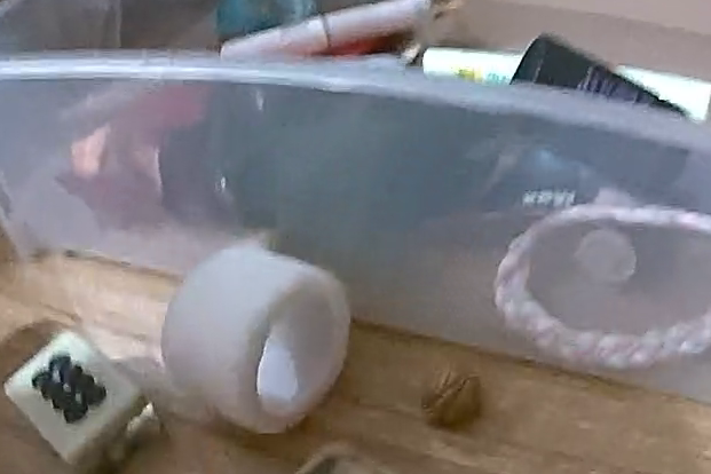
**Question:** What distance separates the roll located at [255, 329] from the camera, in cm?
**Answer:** Approximately 13.7 cm.

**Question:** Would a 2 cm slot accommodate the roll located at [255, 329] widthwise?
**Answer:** Nope.

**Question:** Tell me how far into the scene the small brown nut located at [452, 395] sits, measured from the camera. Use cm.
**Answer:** Approximately 15.8 cm.

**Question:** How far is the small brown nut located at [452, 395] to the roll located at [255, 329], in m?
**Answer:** Approximately 0.048 m.

